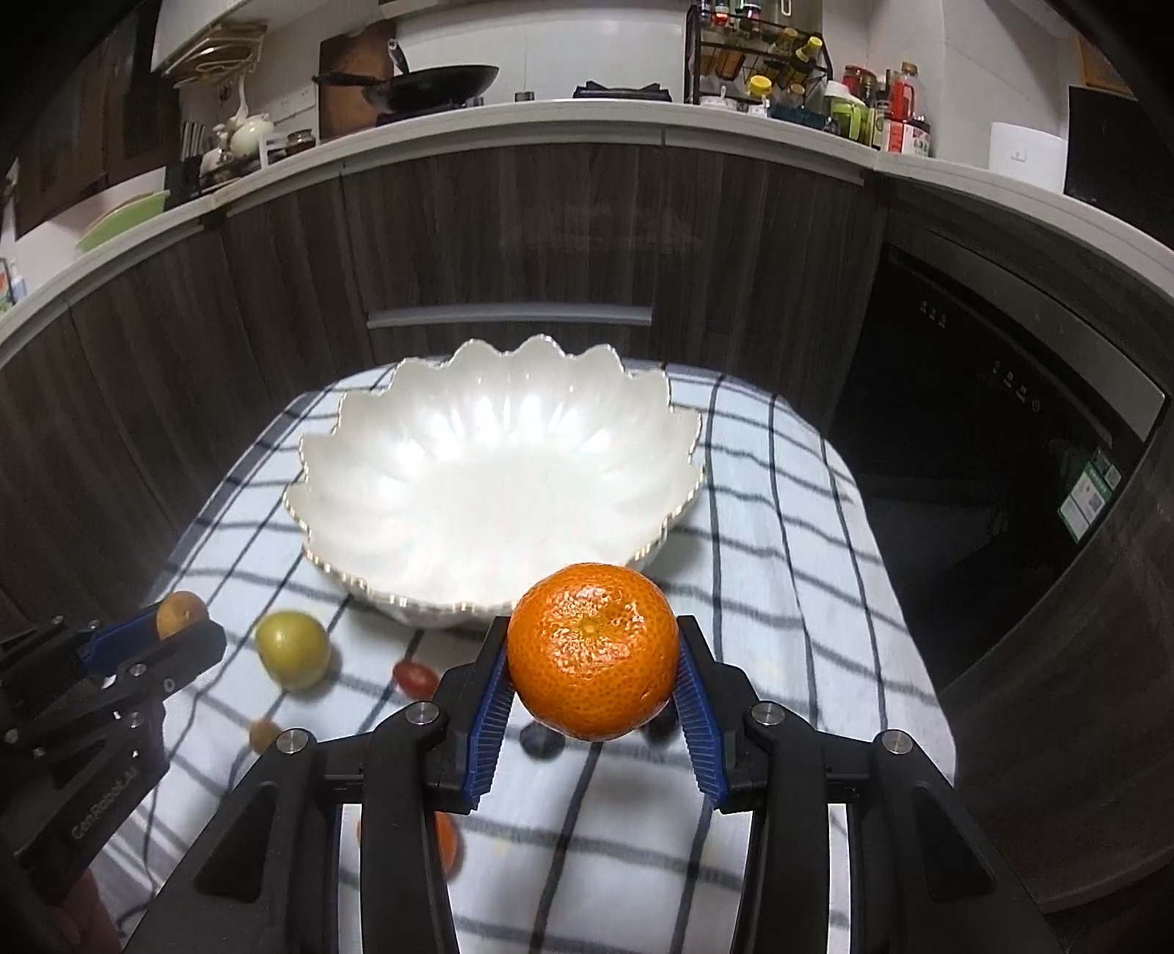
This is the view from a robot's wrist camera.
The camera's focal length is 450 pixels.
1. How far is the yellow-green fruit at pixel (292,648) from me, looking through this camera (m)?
0.196 meters.
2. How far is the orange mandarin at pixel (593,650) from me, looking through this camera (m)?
0.092 meters.
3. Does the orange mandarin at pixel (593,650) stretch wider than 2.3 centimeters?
Yes.
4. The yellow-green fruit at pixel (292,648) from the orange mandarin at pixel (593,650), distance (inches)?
7.8 inches.
